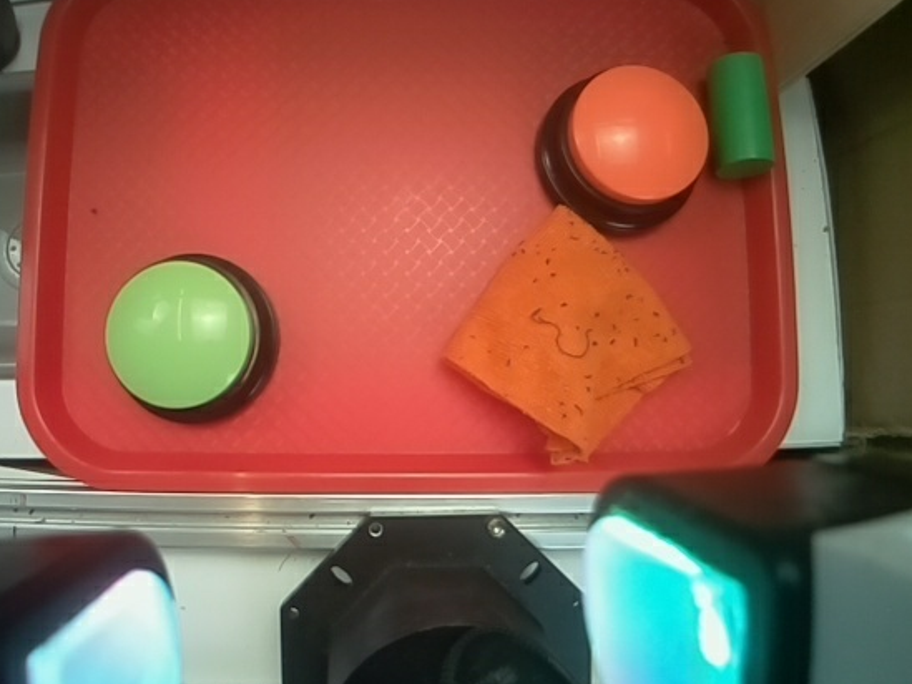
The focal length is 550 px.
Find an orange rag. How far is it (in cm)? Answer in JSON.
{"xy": [568, 331], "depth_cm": 25.4}
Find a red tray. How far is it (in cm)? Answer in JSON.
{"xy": [379, 163], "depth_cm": 29.6}
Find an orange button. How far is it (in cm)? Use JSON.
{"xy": [640, 131], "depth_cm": 26.1}
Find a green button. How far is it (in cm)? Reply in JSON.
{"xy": [180, 334], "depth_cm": 25.7}
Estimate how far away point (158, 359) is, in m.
0.257
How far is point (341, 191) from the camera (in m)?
0.295
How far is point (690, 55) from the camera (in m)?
0.301
